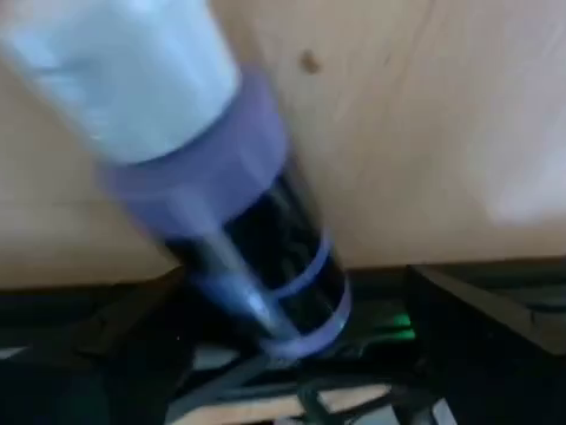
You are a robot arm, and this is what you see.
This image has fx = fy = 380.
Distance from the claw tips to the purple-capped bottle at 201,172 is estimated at 6 cm.
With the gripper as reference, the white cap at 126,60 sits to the left.
